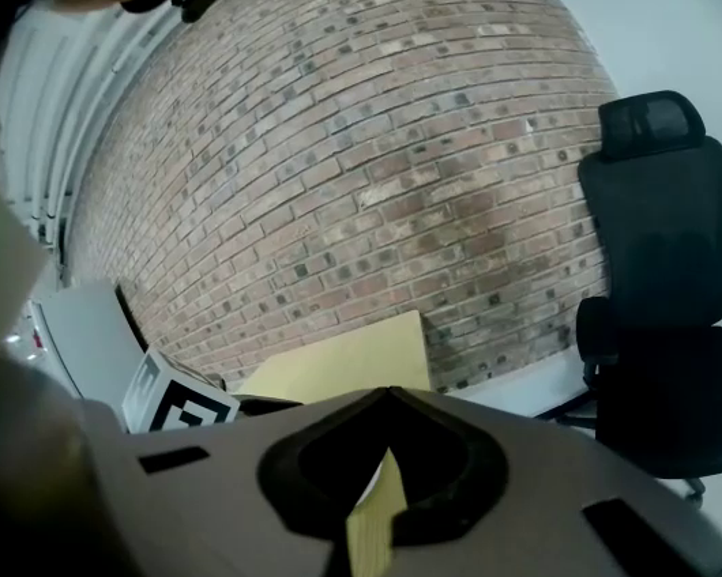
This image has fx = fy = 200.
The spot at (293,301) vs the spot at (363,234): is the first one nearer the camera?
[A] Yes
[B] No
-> B
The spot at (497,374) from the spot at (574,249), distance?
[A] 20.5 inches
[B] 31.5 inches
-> A
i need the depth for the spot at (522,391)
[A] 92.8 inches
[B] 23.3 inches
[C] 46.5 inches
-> B
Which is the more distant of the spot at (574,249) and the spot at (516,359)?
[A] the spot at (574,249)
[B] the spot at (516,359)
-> B
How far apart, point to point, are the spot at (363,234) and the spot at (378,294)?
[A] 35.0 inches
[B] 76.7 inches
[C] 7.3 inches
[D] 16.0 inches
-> C
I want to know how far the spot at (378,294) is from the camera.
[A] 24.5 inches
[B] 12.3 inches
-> A
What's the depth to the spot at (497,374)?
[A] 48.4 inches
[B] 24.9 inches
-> B
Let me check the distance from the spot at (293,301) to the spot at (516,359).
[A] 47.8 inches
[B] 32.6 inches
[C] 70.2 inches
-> B
